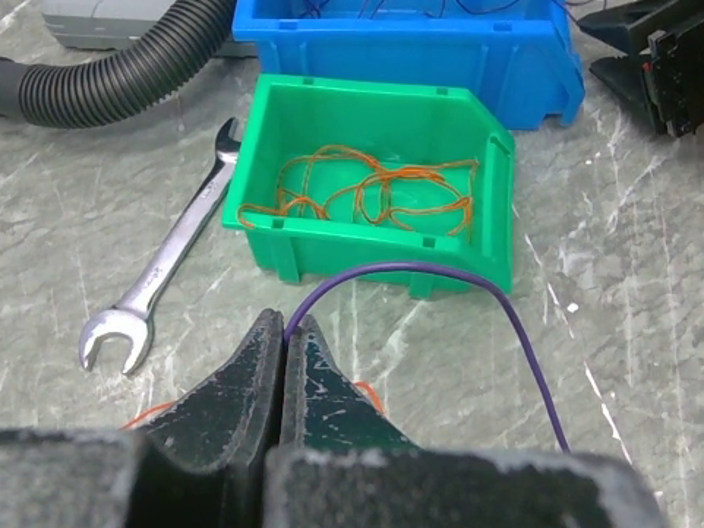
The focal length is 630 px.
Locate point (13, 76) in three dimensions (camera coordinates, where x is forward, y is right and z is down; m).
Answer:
(0.445, -0.248, -0.137)

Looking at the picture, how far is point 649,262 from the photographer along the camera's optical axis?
444mm

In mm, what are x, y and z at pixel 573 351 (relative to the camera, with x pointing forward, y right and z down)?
(417, 143, 57)

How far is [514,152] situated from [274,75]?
0.630ft

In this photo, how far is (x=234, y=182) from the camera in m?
0.384

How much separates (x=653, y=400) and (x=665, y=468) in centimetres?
4.1

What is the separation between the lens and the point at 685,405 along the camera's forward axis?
40.1 cm

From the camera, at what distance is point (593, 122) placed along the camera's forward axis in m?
0.499

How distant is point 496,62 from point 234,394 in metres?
0.372

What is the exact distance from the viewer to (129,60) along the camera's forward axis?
43.9 centimetres

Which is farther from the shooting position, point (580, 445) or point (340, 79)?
point (340, 79)

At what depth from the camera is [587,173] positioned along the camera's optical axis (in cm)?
47.7

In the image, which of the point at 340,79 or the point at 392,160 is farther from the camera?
the point at 392,160

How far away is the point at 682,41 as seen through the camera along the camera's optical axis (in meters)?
0.392

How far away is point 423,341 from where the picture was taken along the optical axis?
422mm

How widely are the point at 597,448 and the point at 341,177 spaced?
250mm

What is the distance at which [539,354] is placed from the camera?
1.365ft

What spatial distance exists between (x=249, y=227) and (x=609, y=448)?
254 millimetres

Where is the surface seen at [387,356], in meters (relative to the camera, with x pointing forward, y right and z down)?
(0.418, 0.023, 0.060)

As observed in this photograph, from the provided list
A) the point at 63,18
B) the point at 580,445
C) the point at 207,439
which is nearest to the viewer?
the point at 207,439

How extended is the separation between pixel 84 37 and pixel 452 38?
325 mm

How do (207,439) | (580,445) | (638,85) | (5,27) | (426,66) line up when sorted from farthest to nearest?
(5,27) → (638,85) → (426,66) → (580,445) → (207,439)

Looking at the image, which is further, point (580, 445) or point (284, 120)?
point (284, 120)
